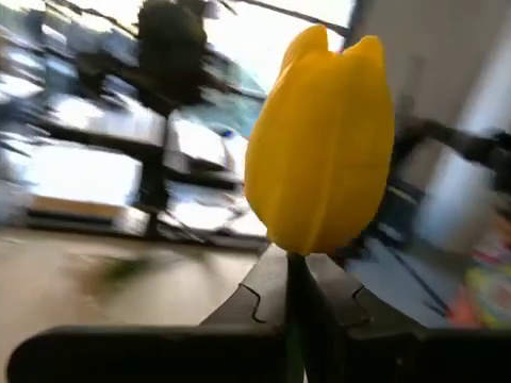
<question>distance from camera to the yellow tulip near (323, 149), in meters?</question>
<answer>0.082 meters.</answer>
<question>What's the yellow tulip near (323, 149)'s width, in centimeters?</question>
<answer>3.6 centimeters.</answer>
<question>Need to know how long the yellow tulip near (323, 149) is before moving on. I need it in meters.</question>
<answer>0.051 meters.</answer>
